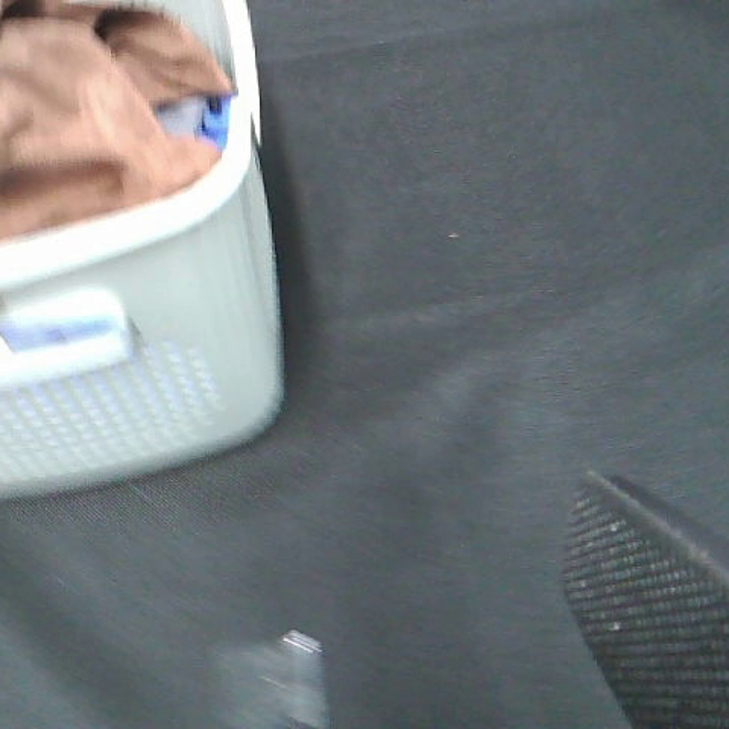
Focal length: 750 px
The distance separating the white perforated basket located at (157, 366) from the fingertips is 258 millimetres.
